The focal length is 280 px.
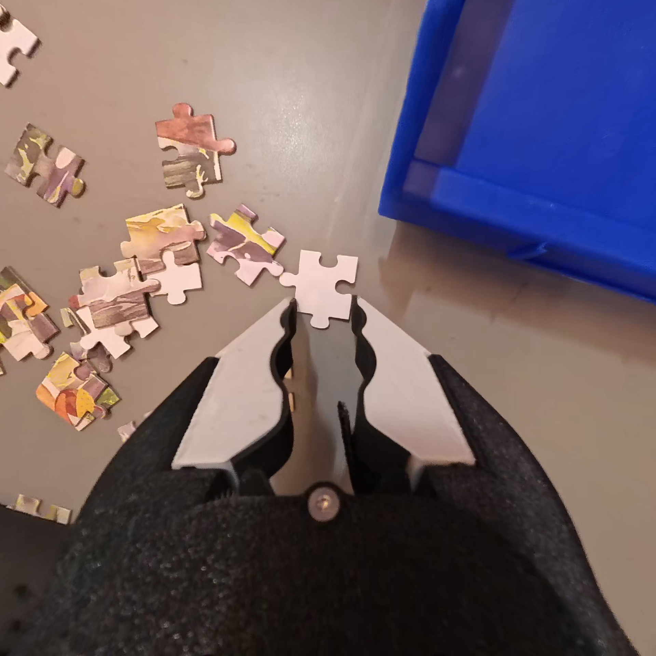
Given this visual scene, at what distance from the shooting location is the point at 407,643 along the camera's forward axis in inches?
1.46

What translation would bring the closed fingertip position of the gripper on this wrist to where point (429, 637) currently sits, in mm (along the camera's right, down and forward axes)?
(15, 57, -115)

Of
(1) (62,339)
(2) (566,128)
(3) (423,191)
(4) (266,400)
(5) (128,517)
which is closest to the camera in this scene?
(5) (128,517)

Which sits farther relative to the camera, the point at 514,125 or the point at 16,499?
the point at 16,499

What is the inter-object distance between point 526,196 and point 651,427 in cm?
16.2

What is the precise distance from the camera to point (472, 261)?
0.15 m

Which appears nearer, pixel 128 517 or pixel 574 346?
pixel 128 517

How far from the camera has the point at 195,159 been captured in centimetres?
15.0

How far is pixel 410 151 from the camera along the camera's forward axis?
8.6 centimetres

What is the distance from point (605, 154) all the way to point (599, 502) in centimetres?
19.3

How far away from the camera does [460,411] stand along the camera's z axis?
0.07 metres

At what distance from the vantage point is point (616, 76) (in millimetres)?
139

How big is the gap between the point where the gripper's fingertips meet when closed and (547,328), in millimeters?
124

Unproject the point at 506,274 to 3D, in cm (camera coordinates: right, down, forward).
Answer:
(9.8, -3.0, 15.1)

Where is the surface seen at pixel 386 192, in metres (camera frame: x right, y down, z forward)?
(0.022, -0.050, 0.102)

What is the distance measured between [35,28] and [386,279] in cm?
23.1

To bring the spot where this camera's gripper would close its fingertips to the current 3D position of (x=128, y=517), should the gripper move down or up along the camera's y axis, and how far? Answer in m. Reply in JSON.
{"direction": "down", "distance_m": 0.052}

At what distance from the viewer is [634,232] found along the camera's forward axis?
0.10 m

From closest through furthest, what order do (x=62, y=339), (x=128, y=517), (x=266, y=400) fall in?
(x=128, y=517), (x=266, y=400), (x=62, y=339)

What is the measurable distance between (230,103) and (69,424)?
0.21 metres

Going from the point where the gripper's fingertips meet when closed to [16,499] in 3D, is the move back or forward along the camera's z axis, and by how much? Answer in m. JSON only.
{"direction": "forward", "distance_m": 0.020}

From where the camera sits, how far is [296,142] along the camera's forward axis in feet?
0.49

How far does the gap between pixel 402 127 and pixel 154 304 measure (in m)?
0.15

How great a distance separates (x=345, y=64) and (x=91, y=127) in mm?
142

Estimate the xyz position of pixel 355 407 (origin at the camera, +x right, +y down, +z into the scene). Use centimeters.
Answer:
(1.6, 4.7, 16.1)

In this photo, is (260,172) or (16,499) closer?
(260,172)

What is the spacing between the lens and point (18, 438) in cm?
16.9
